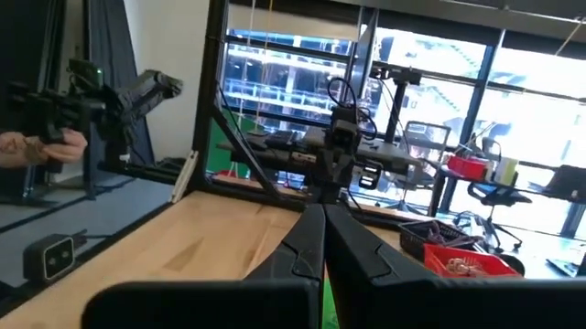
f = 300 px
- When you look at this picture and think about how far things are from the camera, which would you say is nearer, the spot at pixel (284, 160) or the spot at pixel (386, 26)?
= spot at pixel (284, 160)
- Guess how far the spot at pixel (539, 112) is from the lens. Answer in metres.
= 3.34
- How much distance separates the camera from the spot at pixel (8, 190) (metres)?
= 2.20
